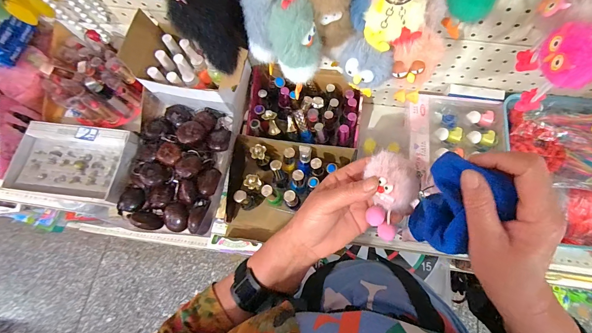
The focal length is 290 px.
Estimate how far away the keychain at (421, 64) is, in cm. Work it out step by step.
Opposite edges: (435, 31), (394, 98)
Actual size ~ 8.3 cm
Size in pixels = sqrt((435 - 394)**2 + (98 - 31)**2) = 79 px
Distance from the camera = focal length * actual size / size in pixels = 290 * 8.3 / 79 = 30.5 cm
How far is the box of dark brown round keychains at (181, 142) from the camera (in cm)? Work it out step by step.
Opposite edges: (243, 73), (204, 235)
Actual size ~ 28.2 cm
Size in pixels = sqrt((243 - 204)**2 + (235 - 73)**2) = 167 px
Distance from the camera = focal length * actual size / size in pixels = 290 * 28.2 / 167 = 49.0 cm
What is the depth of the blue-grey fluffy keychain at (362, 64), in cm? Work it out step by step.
Opposite edges: (342, 51), (389, 79)
Actual size ~ 5.7 cm
Size in pixels = sqrt((389 - 342)**2 + (79 - 51)**2) = 55 px
Distance from the camera = focal length * actual size / size in pixels = 290 * 5.7 / 55 = 30.1 cm
